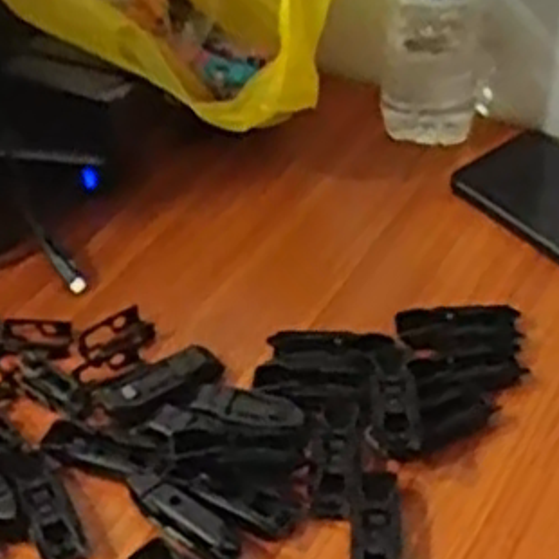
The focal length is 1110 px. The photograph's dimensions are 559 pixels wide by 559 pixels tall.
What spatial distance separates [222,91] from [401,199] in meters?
0.139

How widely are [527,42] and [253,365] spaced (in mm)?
297

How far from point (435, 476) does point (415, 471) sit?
0.40 inches

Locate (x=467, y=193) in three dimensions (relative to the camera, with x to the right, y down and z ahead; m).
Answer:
(0.116, -0.053, 0.683)

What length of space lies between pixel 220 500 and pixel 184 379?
0.082 meters

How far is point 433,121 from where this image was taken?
29.62 inches

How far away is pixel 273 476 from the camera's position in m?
0.515

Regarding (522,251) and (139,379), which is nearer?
(139,379)

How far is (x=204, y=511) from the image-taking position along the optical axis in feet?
1.628

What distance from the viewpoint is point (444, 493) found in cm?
52.4

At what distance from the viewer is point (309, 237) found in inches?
26.82

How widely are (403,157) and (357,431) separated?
26.8 centimetres

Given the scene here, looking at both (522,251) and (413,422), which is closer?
(413,422)

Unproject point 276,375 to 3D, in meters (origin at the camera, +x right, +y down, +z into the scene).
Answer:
(-0.001, 0.050, 0.569)

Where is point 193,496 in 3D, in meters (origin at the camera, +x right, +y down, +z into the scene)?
(-0.039, 0.100, 0.507)

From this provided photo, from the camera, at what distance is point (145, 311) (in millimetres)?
629

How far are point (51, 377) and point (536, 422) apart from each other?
0.805ft

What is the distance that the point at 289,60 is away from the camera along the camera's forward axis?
64.4 centimetres

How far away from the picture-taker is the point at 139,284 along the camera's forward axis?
64.0cm

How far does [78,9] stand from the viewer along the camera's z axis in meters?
0.660
